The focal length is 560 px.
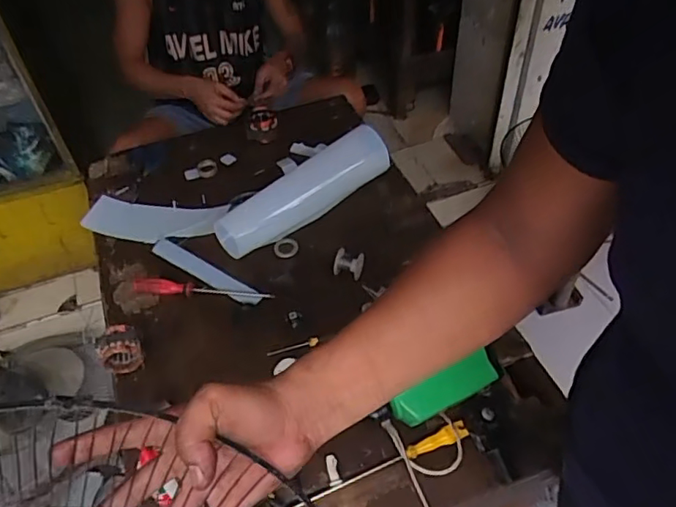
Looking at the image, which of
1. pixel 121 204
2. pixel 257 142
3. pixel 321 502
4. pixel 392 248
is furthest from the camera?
pixel 257 142

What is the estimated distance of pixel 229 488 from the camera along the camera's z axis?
417 millimetres

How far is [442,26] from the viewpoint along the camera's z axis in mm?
2004

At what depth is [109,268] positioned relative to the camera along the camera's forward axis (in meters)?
1.071

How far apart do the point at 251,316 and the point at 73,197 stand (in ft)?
2.885

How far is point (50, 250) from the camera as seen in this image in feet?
5.504

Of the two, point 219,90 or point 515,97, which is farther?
point 515,97

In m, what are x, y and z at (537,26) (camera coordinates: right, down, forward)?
(0.542, -0.616, 1.520)

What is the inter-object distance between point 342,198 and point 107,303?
0.496 m

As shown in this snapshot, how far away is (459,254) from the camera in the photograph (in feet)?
1.431

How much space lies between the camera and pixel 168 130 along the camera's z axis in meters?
1.574

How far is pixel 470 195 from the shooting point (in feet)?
6.301

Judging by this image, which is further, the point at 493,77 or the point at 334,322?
the point at 493,77

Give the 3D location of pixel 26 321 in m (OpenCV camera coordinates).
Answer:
(-0.929, 0.202, 1.669)

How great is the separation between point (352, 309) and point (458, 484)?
338 mm

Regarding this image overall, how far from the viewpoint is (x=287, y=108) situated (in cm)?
137.8

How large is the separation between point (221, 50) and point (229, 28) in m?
0.073

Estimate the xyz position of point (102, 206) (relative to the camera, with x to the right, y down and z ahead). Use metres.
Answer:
(-0.496, -0.098, 1.179)

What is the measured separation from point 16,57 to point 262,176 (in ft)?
2.163

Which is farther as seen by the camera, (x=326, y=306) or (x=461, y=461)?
(x=326, y=306)

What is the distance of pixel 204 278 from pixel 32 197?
78.3 centimetres

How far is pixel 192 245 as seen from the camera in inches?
43.45

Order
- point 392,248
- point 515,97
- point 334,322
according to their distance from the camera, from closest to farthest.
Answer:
point 334,322 < point 392,248 < point 515,97
